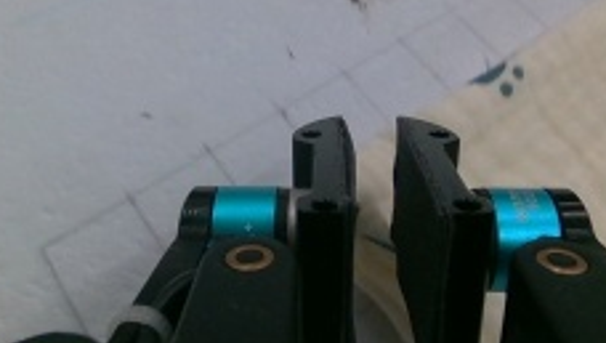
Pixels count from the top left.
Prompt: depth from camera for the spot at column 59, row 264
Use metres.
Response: Close to 0.116m.

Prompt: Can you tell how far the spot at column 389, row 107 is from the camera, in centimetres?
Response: About 14.1cm from the camera.

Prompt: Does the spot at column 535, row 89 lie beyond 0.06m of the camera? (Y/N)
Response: Y

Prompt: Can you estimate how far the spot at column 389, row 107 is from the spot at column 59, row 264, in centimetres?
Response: roughly 8.1cm

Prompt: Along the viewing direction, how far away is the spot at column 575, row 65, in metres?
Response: The depth is 0.149m.

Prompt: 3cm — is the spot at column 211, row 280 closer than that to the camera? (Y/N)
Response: N

